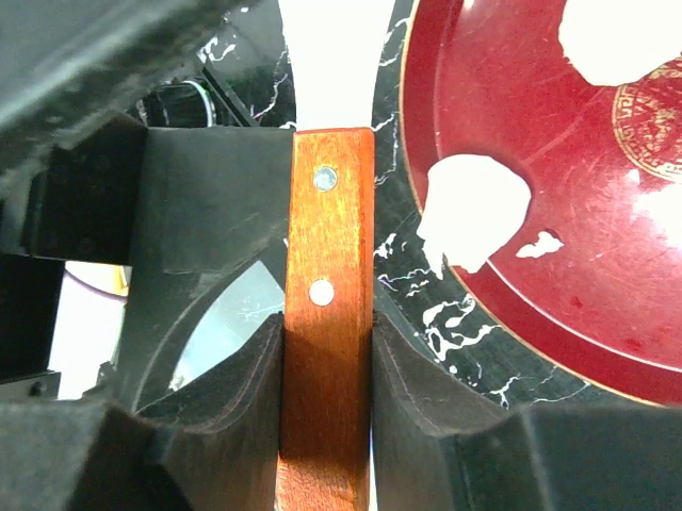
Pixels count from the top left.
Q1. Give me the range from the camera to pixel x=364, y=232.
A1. Roughly 0.122 m from the viewpoint.

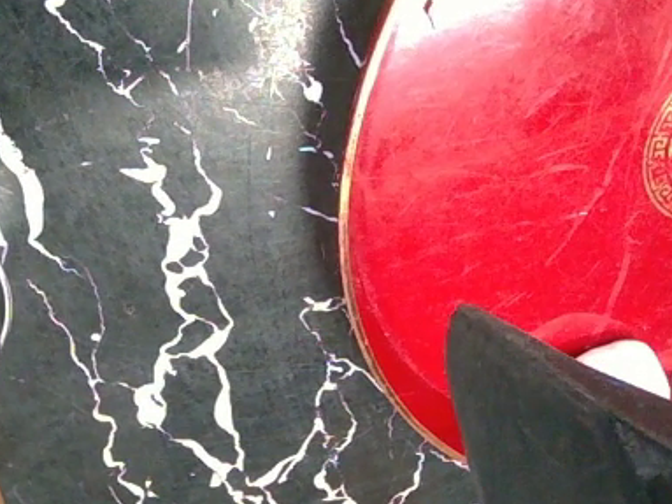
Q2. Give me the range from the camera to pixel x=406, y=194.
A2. Roughly 0.257 m from the viewpoint.

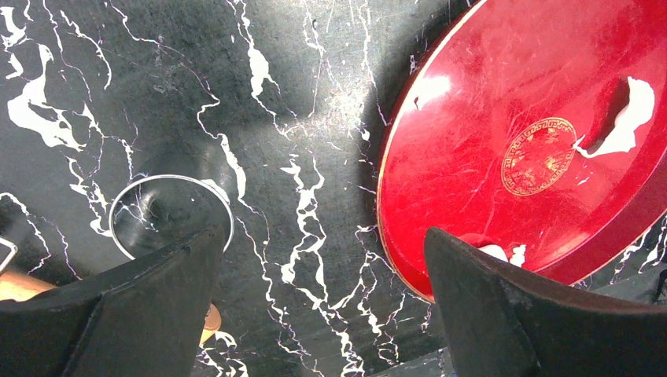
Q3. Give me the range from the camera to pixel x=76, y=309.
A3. Roughly 0.063 m from the viewpoint.

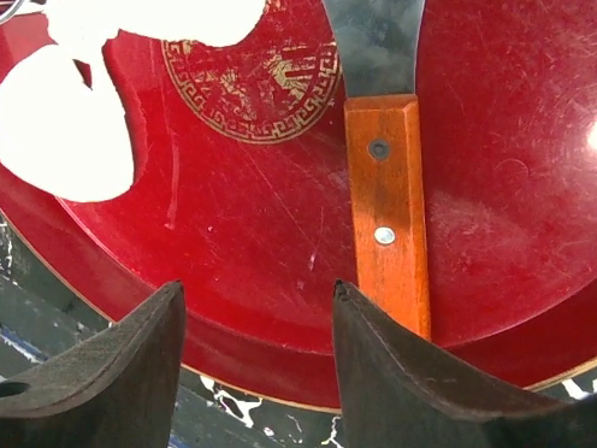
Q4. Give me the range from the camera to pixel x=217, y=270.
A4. Roughly 0.241 m from the viewpoint.

